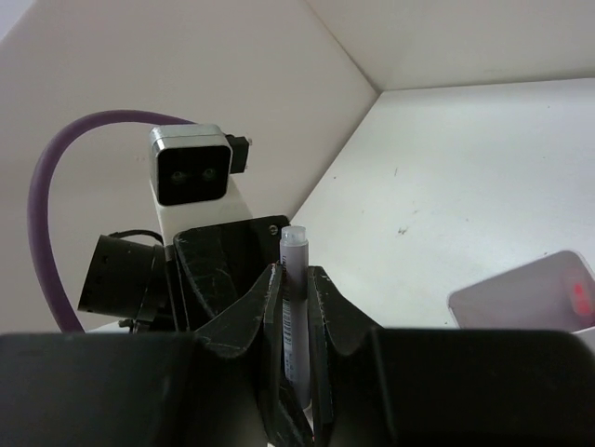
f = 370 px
What is the distance between the camera and the spot at <40, 330>?
623 millimetres.
How much extra distance from the camera does the spot at <339, 152> have compared with the spot at <48, 127>?
274 millimetres.
Can you estimate how far the spot at <548, 100> is from the spot at <471, 177>?
143 millimetres.
Taking depth into account, what's the distance between the spot at <40, 330> and the spot at <575, 338>?
770 millimetres.
If I'm looking through this camera, how far away is the spot at <416, 238>?
520 millimetres.
